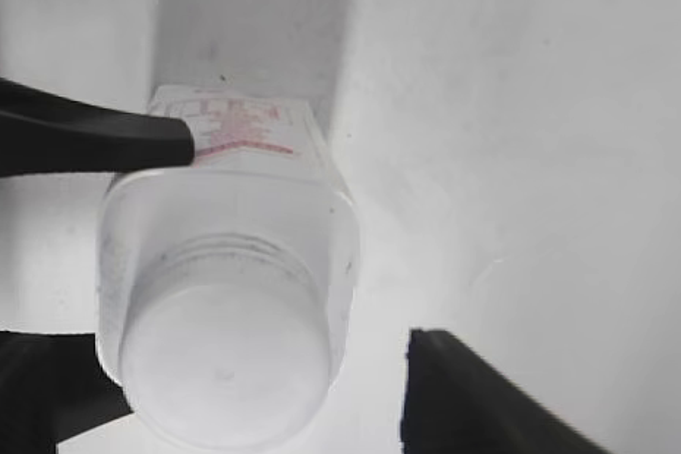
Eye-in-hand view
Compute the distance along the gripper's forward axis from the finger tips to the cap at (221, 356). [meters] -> That'd be 0.007m.
